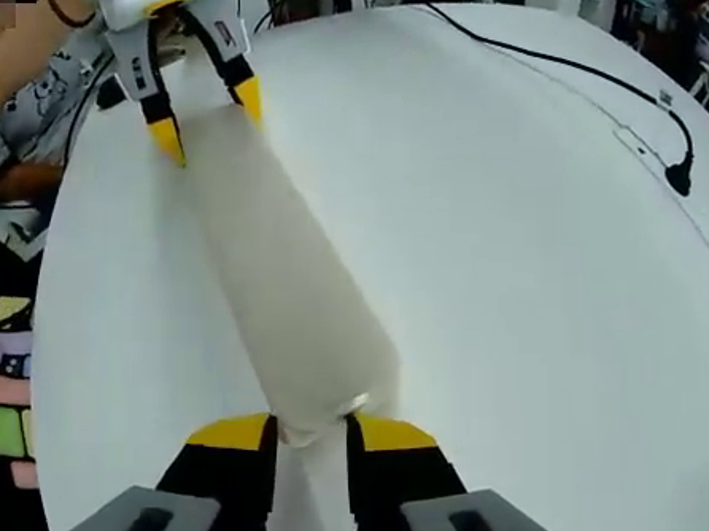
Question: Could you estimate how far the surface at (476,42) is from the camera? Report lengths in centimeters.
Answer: 36.7 centimeters.

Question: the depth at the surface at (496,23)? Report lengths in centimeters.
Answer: 43.0 centimeters.

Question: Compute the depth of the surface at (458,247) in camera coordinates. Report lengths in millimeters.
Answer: 188 millimeters.

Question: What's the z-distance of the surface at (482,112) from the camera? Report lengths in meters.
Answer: 0.264 meters.

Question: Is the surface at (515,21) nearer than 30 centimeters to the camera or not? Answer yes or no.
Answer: No.

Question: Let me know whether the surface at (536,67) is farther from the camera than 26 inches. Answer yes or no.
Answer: No.

